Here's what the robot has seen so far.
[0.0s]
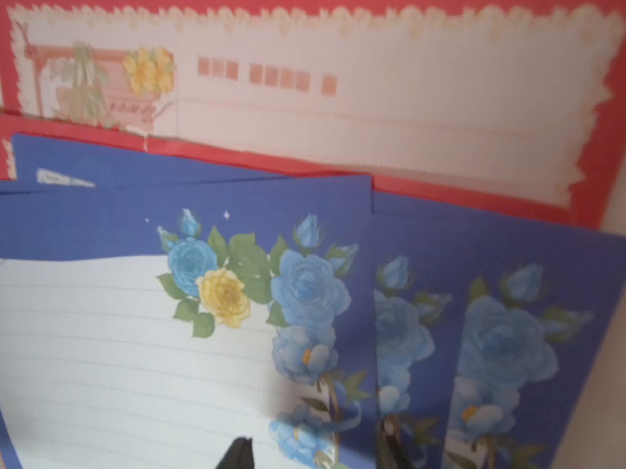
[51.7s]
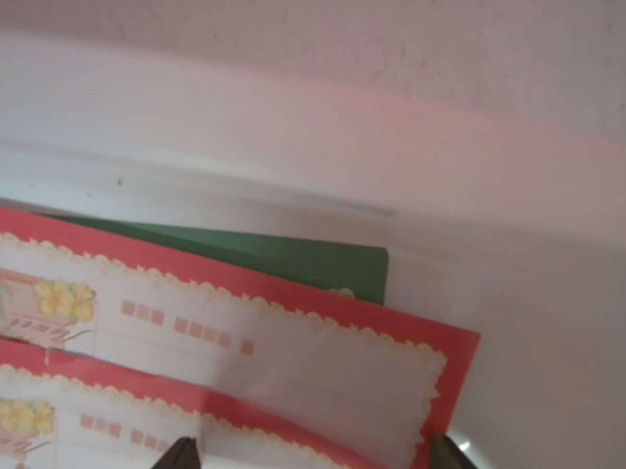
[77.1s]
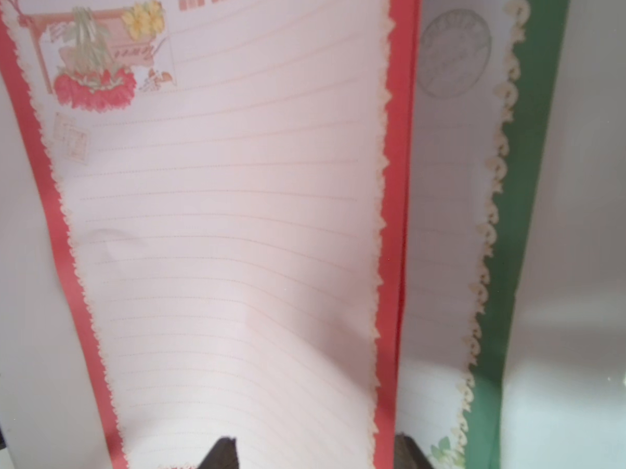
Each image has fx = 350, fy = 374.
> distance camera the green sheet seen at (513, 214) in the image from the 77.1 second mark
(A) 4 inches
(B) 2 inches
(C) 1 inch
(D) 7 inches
A
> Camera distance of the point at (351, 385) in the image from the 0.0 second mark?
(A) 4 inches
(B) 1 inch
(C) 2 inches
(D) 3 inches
A
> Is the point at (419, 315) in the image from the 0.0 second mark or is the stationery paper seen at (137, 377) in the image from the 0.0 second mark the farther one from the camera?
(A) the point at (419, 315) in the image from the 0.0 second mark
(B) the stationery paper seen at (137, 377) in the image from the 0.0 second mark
B
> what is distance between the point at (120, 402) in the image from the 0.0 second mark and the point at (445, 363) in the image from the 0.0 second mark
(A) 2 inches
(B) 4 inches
B
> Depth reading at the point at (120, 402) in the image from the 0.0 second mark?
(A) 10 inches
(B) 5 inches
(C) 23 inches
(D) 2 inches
B
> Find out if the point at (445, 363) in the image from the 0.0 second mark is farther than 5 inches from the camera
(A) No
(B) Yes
A
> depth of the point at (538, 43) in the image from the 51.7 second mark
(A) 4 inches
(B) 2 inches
A
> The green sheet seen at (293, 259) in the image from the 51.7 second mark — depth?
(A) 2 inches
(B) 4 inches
B
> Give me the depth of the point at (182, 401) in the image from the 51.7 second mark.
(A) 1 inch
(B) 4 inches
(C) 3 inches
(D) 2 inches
B
